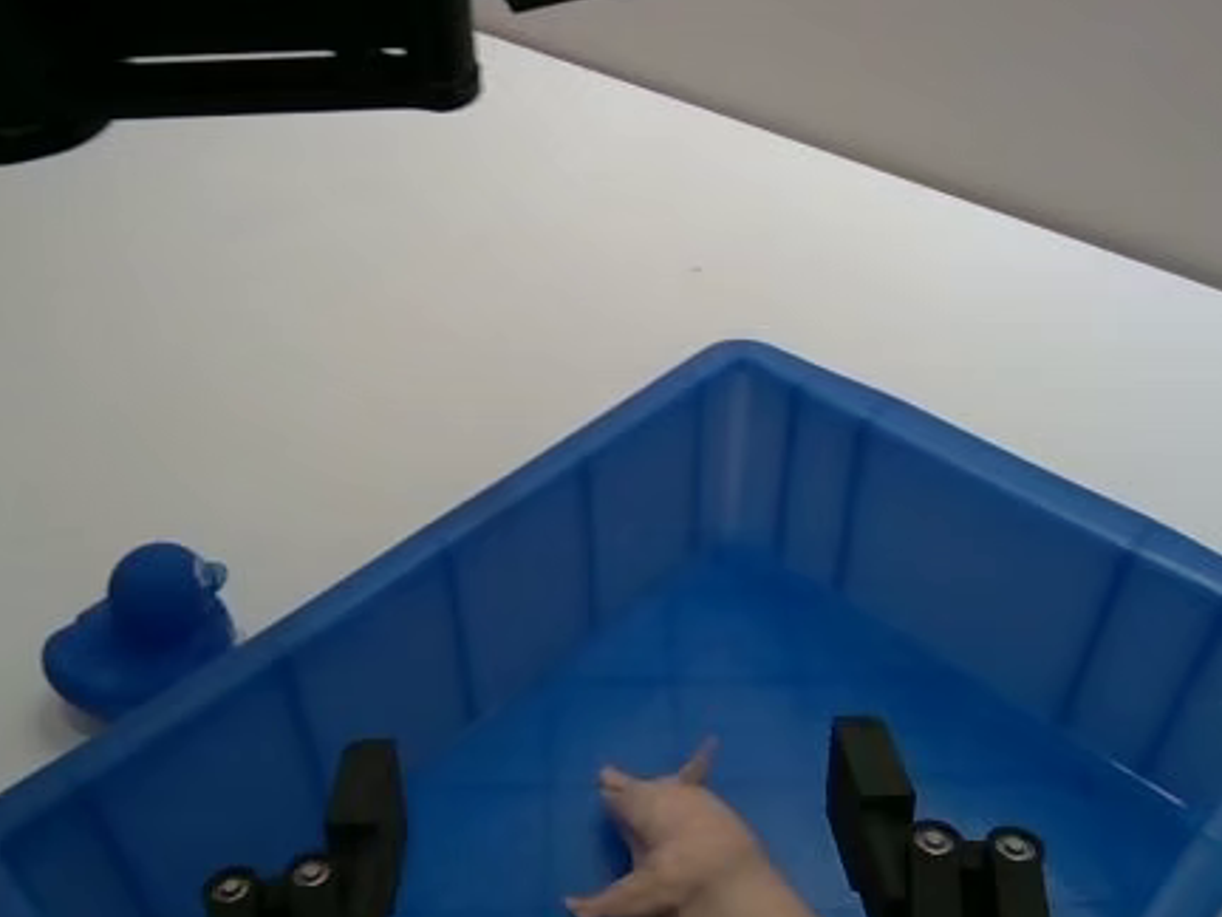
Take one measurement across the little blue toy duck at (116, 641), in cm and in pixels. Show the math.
Actual size ~ 5.6 cm
Edges: (52, 684), (224, 570)
Apparent size = sqrt((224 - 52)**2 + (684 - 570)**2) = 206 px
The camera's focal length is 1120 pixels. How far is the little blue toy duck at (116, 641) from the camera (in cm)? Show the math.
Depth = focal length * actual size / apparent size = 1120 * 5.6 / 206 = 30.4 cm
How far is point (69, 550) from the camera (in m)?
0.380
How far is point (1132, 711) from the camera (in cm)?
28.1
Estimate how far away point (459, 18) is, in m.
0.106
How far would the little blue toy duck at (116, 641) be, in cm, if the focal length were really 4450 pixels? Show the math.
Depth = focal length * actual size / apparent size = 4450 * 5.6 / 206 = 121.0 cm
